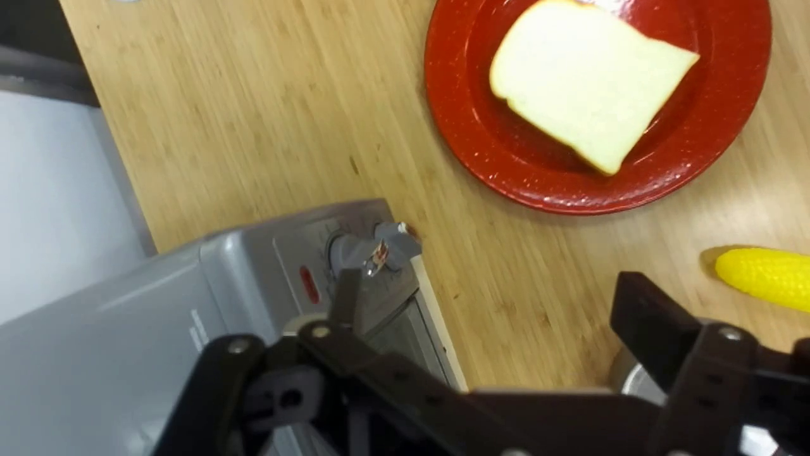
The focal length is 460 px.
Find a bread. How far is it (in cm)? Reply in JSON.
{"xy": [586, 76], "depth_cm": 37.0}
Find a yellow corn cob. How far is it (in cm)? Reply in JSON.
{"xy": [766, 273], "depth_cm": 35.3}
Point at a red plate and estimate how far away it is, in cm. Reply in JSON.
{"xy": [533, 170], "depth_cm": 40.3}
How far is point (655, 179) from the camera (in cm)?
37.5
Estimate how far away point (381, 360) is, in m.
0.096
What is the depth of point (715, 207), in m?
0.385
